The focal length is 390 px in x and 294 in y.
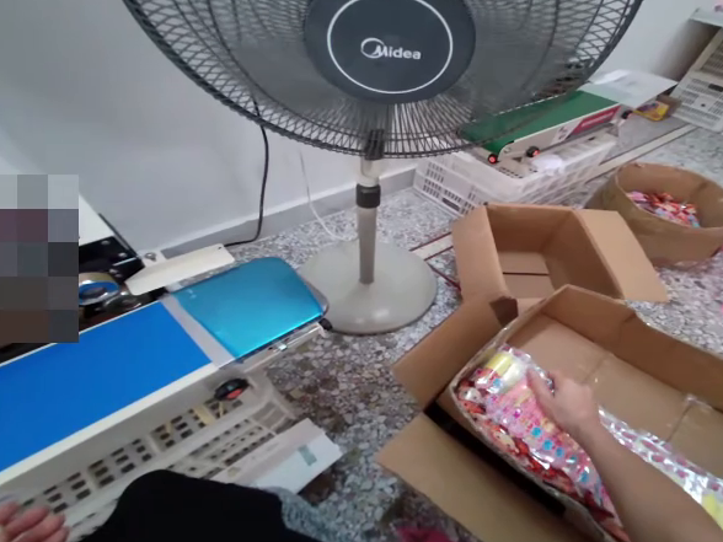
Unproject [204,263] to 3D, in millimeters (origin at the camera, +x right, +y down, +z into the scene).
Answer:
(-202, -16, 564)

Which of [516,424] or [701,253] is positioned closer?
[516,424]

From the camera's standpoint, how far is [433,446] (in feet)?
1.790

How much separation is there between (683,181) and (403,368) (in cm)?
128.5

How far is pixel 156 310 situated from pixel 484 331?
49.3 cm

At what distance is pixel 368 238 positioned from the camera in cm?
85.1

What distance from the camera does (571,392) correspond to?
48.7 centimetres

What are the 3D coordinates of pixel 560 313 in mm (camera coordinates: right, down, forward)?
(367, 105, 663)

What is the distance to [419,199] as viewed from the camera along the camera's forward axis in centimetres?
135.4

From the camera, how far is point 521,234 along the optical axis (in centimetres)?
102.3

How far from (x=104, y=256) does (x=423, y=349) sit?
0.449 metres

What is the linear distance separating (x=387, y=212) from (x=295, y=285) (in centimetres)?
82.7

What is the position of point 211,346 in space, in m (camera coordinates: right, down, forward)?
(-0.164, 0.113, 0.491)

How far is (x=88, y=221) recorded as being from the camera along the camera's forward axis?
524 millimetres

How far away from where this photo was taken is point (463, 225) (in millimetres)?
960

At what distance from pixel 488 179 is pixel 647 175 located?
23.19 inches

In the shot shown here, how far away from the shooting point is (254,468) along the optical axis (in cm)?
77.5

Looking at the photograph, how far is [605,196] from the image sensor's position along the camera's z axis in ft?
3.554

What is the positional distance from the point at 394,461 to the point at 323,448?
0.279m
